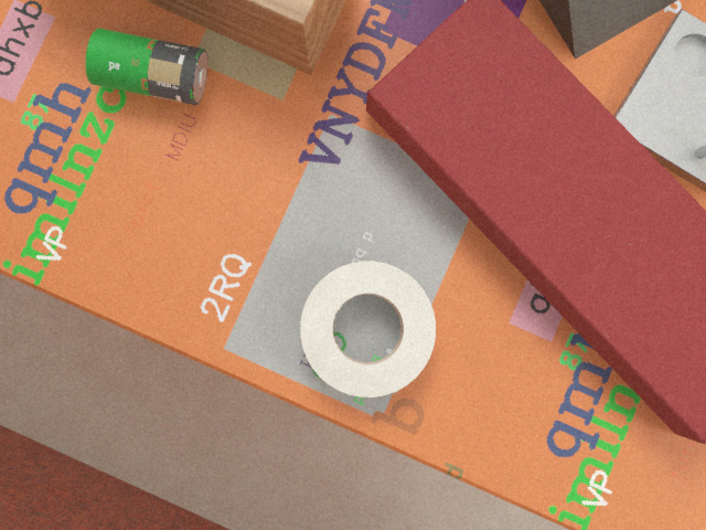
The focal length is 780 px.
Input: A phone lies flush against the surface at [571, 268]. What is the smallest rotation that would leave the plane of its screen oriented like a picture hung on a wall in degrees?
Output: 90
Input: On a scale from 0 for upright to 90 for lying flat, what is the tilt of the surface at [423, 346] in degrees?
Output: 90
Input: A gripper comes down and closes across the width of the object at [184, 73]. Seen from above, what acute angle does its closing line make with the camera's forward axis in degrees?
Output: 11
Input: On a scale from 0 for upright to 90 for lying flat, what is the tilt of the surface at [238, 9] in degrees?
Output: 0
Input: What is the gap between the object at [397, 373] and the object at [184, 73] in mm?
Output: 101
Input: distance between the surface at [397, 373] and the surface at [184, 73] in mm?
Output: 165
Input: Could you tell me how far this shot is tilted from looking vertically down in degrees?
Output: 4
